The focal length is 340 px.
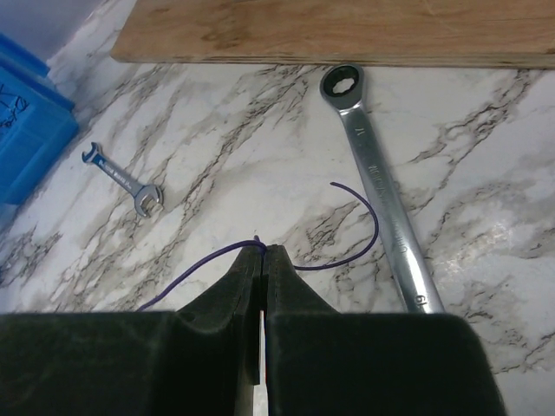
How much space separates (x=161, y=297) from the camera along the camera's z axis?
262 mm

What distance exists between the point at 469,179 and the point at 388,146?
52mm

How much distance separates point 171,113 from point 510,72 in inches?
10.83

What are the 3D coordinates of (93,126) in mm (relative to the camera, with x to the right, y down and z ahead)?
(-215, -96, 390)

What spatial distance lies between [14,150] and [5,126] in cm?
2.5

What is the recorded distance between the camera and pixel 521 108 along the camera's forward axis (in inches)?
7.35

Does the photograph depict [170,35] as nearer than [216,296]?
No

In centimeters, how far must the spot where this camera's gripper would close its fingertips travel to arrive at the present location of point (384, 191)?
9.1

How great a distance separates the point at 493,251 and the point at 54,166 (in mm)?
449

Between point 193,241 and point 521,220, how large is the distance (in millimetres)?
212

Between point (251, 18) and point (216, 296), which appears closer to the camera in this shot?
point (216, 296)

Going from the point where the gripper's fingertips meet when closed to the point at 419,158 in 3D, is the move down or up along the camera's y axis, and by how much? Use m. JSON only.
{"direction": "up", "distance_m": 0.051}

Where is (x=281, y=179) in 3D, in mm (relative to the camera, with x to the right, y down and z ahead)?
(1, -22, 245)

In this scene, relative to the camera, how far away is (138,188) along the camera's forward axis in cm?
31.0

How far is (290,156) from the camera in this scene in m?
0.248

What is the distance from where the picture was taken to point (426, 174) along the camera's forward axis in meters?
0.199

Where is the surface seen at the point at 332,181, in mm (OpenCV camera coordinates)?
(35, -19, 226)

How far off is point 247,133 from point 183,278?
124 millimetres

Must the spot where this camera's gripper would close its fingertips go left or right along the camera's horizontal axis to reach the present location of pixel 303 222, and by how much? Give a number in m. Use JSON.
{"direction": "right", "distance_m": 0.022}

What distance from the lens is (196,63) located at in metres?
0.337

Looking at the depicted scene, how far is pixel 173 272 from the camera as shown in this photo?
0.264 m

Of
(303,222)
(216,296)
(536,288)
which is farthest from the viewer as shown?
(303,222)

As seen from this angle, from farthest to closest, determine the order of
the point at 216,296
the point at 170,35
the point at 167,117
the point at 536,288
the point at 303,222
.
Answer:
the point at 170,35 > the point at 167,117 > the point at 303,222 > the point at 536,288 > the point at 216,296

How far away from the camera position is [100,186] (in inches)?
13.63

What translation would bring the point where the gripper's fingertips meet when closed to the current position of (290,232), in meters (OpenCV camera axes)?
(0.013, -0.004, 0.079)

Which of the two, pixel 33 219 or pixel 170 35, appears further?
pixel 33 219

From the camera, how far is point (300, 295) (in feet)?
0.289
